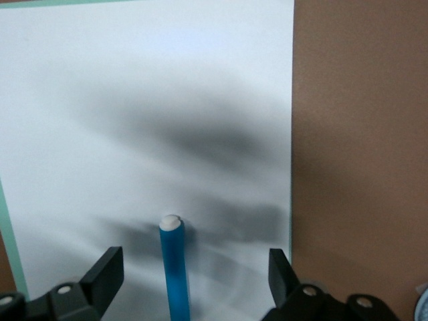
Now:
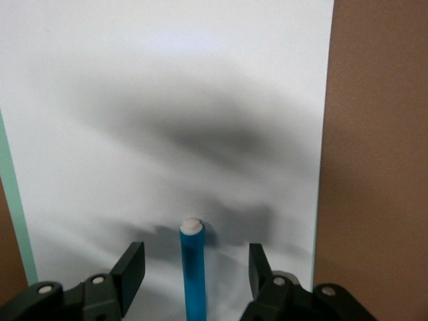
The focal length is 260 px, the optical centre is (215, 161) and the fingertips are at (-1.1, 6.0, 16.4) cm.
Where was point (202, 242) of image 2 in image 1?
[181, 237]
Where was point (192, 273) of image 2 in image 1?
[173, 267]
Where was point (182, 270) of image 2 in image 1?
[163, 265]
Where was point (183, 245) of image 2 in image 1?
[163, 241]
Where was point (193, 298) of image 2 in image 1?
[176, 290]
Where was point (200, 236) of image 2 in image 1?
[180, 231]
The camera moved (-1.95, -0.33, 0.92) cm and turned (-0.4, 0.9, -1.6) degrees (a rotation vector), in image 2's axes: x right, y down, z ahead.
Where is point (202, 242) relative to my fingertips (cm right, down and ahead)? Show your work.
Match in image 1: (181, 237)
Lens distortion: small
Corrected for the turn = (181, 237) rotated by (0.4, -0.9, 1.6) degrees = (175, 234)
Parallax in x = 175 - 202 = -27 px
Pixels from centre = 175 - 215 = -40 px
Depth = (focal length * move right - pixels from centre * move ahead) / parallax = (260 * (-1.95) - (-40) * 0.92) / (-27) = (-507 - (-36.8)) / (-27) = -470.2 / (-27) = 17.4 cm
Right of the camera = (x - centre x) * depth / focal length = (202 - 215) * 17.4 / 260 = -0.9 cm
Down from the camera = (y - centre y) * depth / focal length = (242 - 161) * 17.4 / 260 = 5.4 cm
From the fingertips = (right, down, depth) - fingertips = (-0.9, 5.4, 17.4) - (-1.1, 6.0, 16.4) = (0.2, -0.6, 1.0) cm
Between the fingers? maybe
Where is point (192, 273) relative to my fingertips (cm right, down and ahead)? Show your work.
Match in image 1: (173, 267)
Lens distortion: small
Corrected for the turn = (173, 267) rotated by (0.4, -0.9, 1.6) degrees = (166, 264)
Parallax in x = 166 - 192 = -26 px
Pixels from centre = 166 - 215 = -49 px
Depth = (focal length * move right - pixels from centre * move ahead) / parallax = (260 * (-1.95) - (-49) * 0.92) / (-26) = (-507 - (-45.08)) / (-26) = -461.92 / (-26) = 17.8 cm
Right of the camera = (x - centre x) * depth / focal length = (192 - 215) * 17.8 / 260 = -1.6 cm
Down from the camera = (y - centre y) * depth / focal length = (273 - 161) * 17.8 / 260 = 7.7 cm
From the fingertips = (right, down, depth) - fingertips = (-1.6, 7.7, 17.8) - (-1.1, 6.0, 16.4) = (-0.5, 1.7, 1.4) cm
Between the fingers? no
